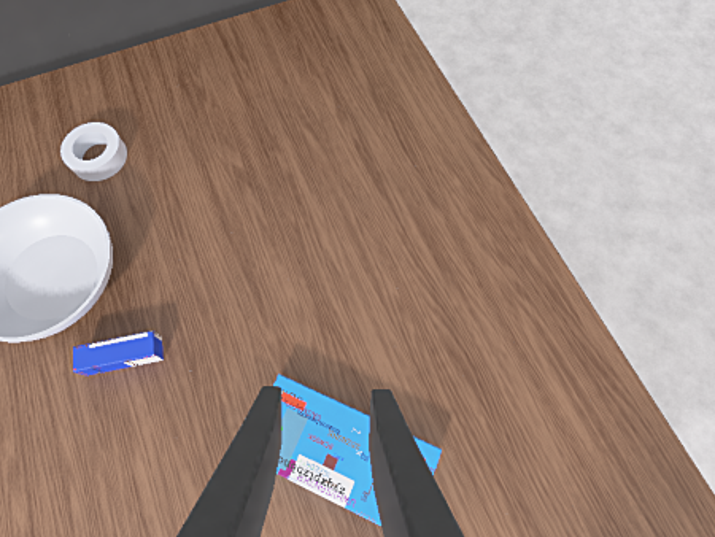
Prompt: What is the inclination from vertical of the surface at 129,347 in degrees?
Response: 90

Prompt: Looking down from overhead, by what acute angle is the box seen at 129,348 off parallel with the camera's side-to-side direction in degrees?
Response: 13

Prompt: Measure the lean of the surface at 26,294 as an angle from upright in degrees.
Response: 90

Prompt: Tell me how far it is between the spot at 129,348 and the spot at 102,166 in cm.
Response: 17

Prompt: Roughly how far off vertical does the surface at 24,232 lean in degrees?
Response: 49

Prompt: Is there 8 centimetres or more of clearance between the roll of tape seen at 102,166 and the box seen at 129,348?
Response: Yes

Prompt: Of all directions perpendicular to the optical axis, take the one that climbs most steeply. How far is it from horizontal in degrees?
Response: 21

